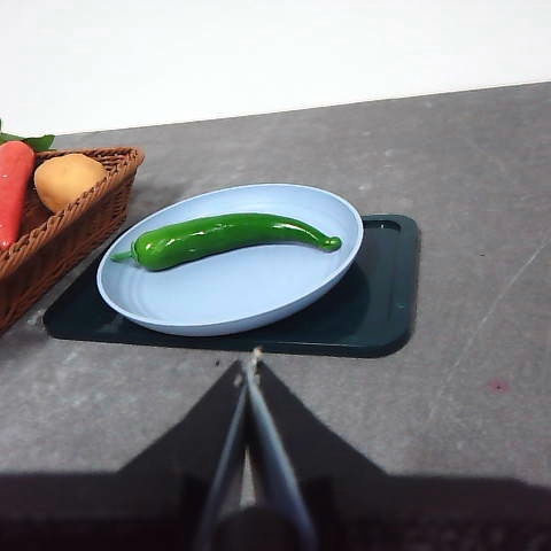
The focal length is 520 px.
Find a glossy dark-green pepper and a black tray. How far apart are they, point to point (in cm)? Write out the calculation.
Glossy dark-green pepper: at (229, 238), depth ≈ 41.3 cm
Black tray: at (382, 299), depth ≈ 34.2 cm
Gap in the image plane ≈ 11.4 cm
Depth gap = 41.3 - 34.2 = 7.1 cm
Total distance = √(gap in the image plane² + depth gap²) = √(11.4² + 7.1²) = 13.4 cm
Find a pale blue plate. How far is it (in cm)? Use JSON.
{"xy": [217, 301], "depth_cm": 37.1}
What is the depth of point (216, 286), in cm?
38.8
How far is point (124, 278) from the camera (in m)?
0.40
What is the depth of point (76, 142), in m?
0.82
